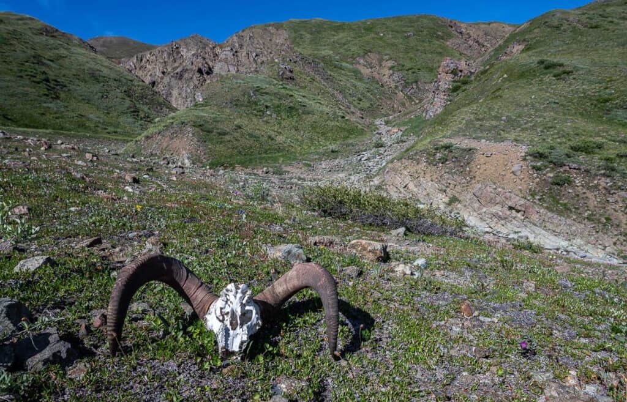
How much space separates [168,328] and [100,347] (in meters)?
0.82

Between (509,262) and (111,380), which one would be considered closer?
(111,380)

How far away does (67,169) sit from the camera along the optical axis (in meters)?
14.9

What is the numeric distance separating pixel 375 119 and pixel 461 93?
20.7 meters

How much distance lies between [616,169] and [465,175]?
6767 millimetres

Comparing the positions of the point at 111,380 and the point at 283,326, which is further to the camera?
the point at 283,326

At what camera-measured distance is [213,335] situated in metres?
4.56

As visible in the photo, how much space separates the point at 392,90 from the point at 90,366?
254 feet

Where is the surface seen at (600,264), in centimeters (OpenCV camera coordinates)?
(1024, 227, 1184)

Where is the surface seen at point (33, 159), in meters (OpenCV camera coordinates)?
(-13.82, -2.06, 16.44)

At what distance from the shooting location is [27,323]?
14.0 feet

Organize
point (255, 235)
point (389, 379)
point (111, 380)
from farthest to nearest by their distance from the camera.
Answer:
point (255, 235) > point (389, 379) > point (111, 380)

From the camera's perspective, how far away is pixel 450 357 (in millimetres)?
5137

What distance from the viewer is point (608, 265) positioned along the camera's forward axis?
39.2 ft

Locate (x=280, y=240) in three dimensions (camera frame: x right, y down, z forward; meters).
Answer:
(-0.95, 1.16, 9.66)

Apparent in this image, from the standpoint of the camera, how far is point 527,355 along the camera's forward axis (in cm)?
523

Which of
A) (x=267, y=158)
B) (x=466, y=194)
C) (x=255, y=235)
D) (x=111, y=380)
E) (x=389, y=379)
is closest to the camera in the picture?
(x=111, y=380)

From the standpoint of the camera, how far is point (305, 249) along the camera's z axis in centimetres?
898

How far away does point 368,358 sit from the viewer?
494 cm

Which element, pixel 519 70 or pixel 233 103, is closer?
pixel 519 70

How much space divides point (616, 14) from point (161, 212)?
67.7 metres

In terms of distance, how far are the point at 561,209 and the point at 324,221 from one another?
1146 cm

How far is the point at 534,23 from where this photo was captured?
5084 cm
